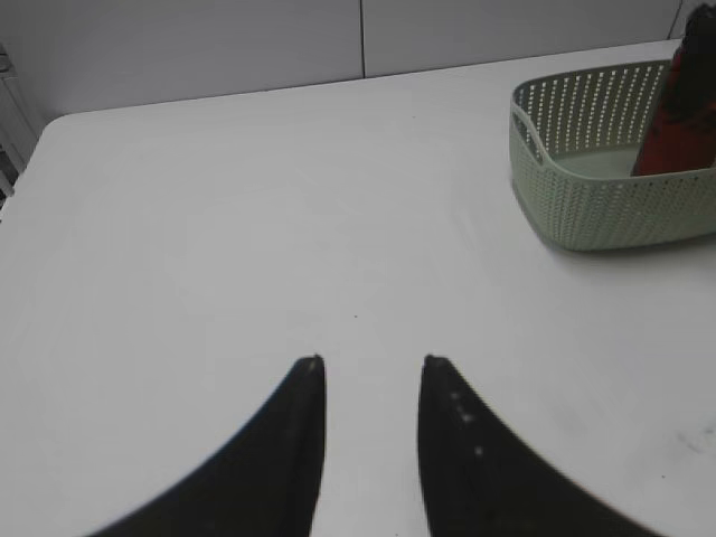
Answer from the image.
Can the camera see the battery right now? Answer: No.
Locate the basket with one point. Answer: (x=582, y=213)
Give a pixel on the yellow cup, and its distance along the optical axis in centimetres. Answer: Not in frame.
